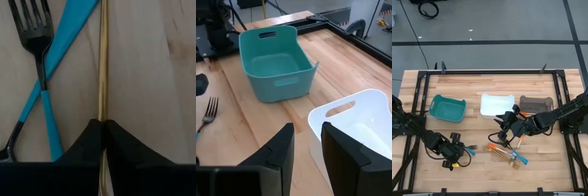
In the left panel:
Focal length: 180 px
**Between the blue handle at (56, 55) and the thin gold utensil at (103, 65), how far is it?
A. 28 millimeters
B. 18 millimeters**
A.

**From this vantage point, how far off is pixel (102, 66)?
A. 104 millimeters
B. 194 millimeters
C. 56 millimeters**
A.

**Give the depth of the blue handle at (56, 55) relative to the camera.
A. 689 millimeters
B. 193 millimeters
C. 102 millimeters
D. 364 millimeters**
C.

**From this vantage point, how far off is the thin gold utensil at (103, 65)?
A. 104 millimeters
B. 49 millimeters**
A.

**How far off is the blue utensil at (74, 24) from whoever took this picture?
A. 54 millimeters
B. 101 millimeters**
B.

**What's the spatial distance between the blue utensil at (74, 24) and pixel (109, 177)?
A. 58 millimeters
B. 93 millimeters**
B.

